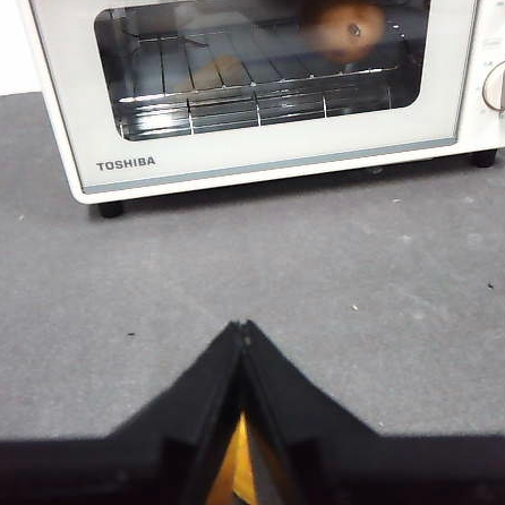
Operator: Exercise: find the lateral displacement from the fingertips to the potato.
A) left: 7.1 centimetres
B) right: 7.1 centimetres
Robot: B
Operator: Should the TCP slide left or right to align with the oven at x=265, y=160?
A) left
B) right
Robot: B
Operator: Approach-axis distance from fingertips to the oven, please.
A) 28.5 centimetres
B) 130.1 centimetres
C) 60.9 centimetres
Robot: A
Operator: Forward gap along the gripper's pointing direction between gripper tips and the potato?
A) 27.0 centimetres
B) 45.2 centimetres
Robot: A
